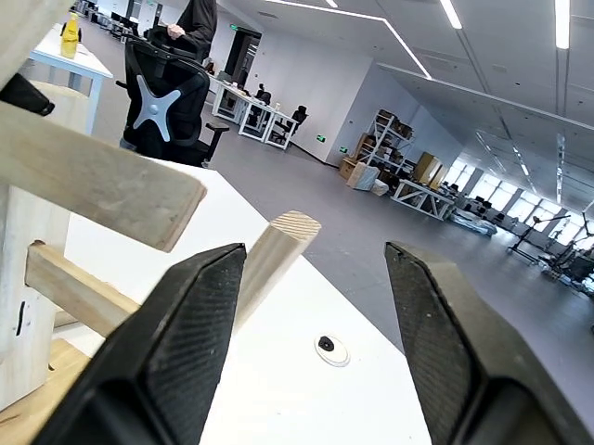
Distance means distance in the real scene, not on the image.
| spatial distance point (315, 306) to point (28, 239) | 16.0 inches. |
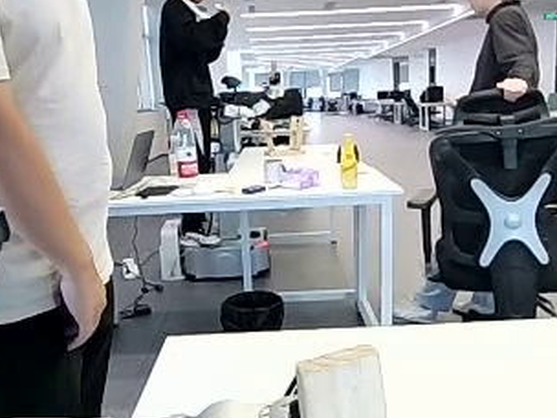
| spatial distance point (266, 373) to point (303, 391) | 21.0 inches. |
